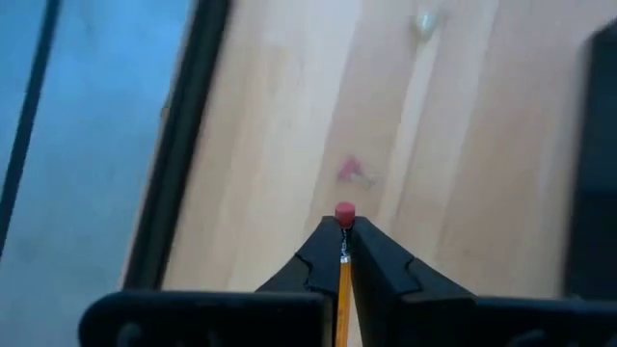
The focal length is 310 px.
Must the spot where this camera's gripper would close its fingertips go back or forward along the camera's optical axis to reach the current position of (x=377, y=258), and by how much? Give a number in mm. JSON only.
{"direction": "back", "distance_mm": 37}

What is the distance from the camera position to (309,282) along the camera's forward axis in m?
0.062

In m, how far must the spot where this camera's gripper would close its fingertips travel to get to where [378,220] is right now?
0.122

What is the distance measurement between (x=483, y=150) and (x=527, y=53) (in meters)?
0.075

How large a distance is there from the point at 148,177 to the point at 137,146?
99.9 centimetres

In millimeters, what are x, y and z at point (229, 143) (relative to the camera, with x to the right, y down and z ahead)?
(-64, -27, 245)

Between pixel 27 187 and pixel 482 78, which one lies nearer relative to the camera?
pixel 482 78

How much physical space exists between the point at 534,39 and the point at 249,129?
0.215m

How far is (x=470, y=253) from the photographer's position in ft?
0.702

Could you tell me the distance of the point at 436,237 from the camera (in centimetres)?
21.8

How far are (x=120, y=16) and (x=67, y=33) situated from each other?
22.3 centimetres

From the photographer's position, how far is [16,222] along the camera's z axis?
115.4cm

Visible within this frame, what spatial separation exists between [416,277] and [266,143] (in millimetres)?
191

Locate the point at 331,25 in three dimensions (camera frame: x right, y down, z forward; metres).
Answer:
(0.015, -0.116, 0.239)

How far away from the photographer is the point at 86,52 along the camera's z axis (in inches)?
45.06

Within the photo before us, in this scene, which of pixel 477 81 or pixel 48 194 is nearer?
pixel 477 81

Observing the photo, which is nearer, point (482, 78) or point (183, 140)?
point (482, 78)

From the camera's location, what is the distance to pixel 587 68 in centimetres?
20.9

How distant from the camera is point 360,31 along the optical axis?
0.235m

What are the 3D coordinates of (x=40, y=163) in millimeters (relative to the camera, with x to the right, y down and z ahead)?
(-1007, -50, 1145)

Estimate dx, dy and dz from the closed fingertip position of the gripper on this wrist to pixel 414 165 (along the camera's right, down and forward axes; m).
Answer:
(0.064, -0.027, 0.114)

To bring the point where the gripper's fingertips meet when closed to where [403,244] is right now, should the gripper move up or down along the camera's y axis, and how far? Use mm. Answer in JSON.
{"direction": "down", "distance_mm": 29}

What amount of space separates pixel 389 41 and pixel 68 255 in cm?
135.0

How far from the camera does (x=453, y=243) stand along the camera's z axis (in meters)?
0.216

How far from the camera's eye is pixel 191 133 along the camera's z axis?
244mm
